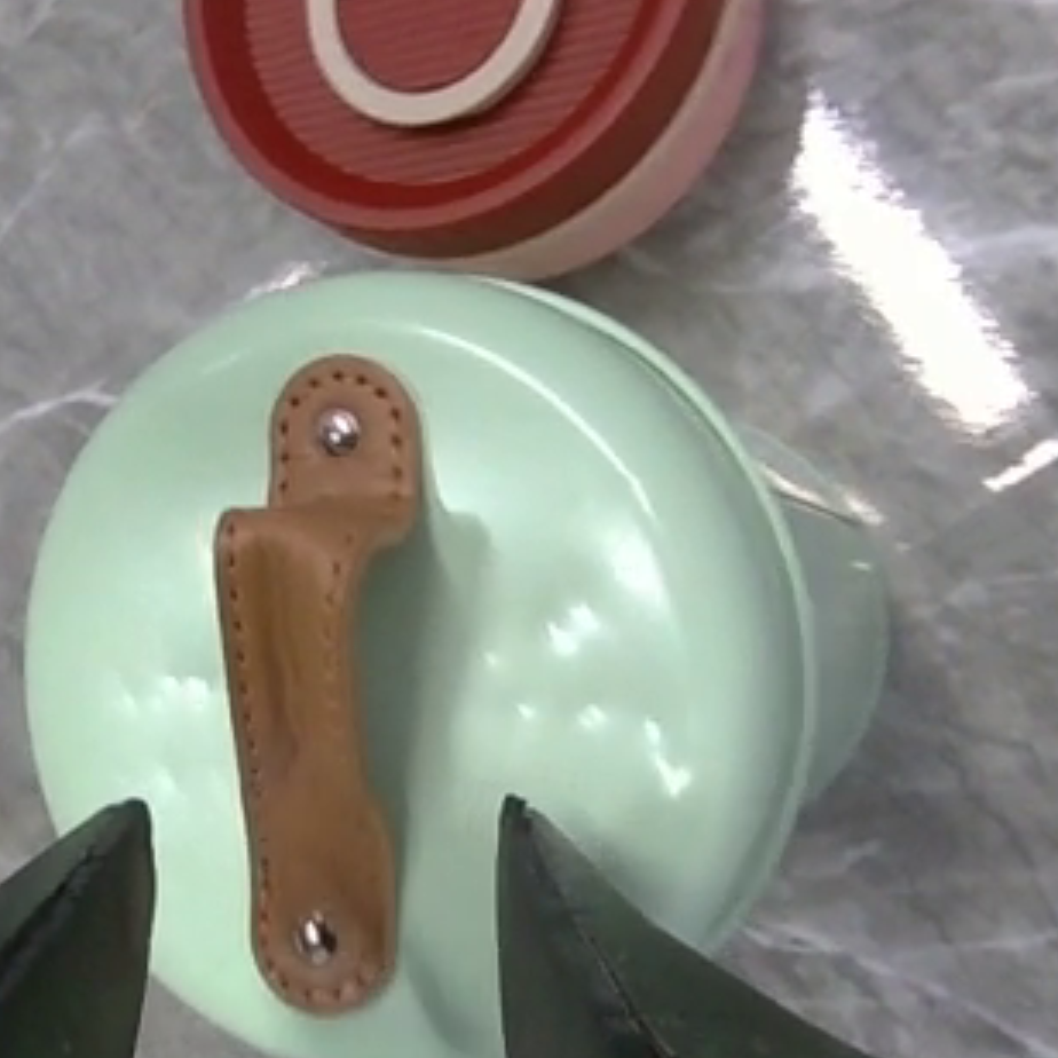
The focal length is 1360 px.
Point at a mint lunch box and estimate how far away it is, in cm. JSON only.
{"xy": [616, 644], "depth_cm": 15.7}
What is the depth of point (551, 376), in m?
0.16
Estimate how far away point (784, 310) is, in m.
0.30
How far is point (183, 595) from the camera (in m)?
0.18
